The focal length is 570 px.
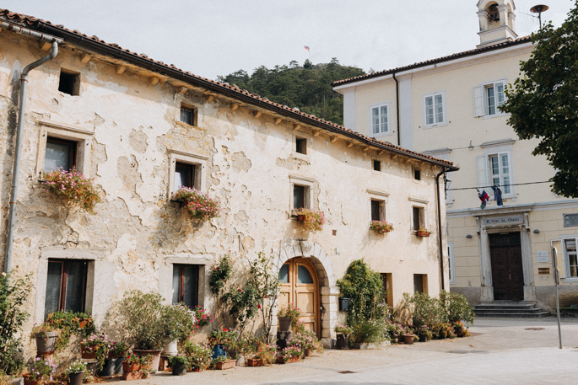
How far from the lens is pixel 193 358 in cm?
1131

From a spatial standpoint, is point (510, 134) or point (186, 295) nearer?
point (186, 295)

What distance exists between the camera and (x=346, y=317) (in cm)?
1567

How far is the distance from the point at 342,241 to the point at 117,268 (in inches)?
273

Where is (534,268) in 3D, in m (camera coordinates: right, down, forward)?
(10.50, 3.26, 23.77)

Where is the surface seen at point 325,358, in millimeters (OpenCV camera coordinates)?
(860, 3847, 13368)

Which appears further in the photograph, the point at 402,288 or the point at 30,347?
the point at 402,288

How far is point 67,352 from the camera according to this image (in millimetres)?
10018

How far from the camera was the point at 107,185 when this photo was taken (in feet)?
35.7

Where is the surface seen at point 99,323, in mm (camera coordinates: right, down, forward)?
(-3323, 2313, 10499)

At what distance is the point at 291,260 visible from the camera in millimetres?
14806

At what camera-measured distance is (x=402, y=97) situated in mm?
28091

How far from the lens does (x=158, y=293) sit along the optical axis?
450 inches

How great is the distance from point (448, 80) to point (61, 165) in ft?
67.3

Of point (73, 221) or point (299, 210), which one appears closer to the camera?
point (73, 221)

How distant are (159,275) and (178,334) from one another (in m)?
1.23

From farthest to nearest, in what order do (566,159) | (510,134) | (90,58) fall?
(510,134)
(90,58)
(566,159)

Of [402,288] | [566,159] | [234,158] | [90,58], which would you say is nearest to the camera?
[566,159]

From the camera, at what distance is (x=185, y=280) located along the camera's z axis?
39.9 feet

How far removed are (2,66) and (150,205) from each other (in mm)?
3535

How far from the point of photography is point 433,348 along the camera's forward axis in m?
15.2

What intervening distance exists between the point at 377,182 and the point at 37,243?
1050 centimetres

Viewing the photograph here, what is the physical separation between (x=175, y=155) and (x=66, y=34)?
311 centimetres
